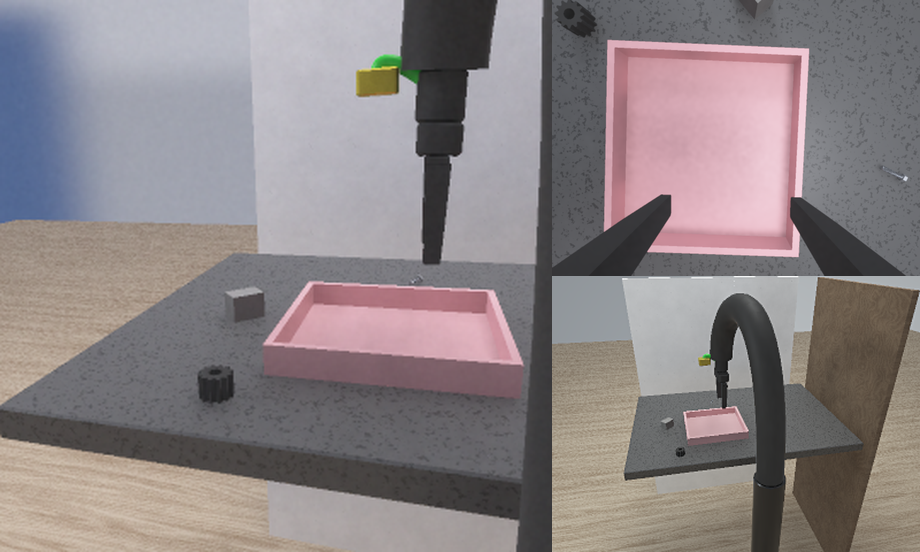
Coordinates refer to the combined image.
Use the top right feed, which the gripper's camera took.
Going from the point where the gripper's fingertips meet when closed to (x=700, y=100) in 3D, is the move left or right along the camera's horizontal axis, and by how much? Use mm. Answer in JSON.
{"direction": "left", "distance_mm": 35}

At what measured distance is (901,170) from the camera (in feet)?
0.770

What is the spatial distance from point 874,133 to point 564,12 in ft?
1.154

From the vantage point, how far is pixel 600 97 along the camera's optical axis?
0.229 metres

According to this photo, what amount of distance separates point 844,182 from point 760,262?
133 mm

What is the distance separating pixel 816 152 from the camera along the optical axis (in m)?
0.233

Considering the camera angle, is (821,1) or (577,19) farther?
(821,1)

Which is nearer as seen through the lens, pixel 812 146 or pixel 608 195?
pixel 608 195

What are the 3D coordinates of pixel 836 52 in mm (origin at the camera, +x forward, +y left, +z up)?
(230, -112, 96)

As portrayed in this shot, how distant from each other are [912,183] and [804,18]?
0.733ft

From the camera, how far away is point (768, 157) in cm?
23.0

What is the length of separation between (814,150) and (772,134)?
0.172 feet

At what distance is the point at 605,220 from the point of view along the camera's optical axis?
205 mm

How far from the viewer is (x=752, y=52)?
0.658 feet

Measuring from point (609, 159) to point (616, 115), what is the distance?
0.145ft

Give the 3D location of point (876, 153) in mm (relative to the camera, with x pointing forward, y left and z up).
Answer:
(234, -160, -17)

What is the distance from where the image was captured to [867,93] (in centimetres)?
23.1

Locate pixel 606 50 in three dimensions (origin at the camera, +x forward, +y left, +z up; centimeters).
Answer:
(22.8, 14.3, 9.6)

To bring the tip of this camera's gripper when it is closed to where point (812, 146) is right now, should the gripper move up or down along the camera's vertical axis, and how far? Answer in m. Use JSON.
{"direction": "up", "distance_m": 0.039}

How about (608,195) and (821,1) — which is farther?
(821,1)

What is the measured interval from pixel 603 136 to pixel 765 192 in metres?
0.193

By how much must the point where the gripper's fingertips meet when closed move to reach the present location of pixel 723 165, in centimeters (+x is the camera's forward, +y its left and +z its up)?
(8.1, 1.0, 1.8)

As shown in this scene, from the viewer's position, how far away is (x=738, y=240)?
22.3 centimetres

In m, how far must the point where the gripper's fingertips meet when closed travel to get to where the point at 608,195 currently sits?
0.136

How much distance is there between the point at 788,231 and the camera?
0.223 metres
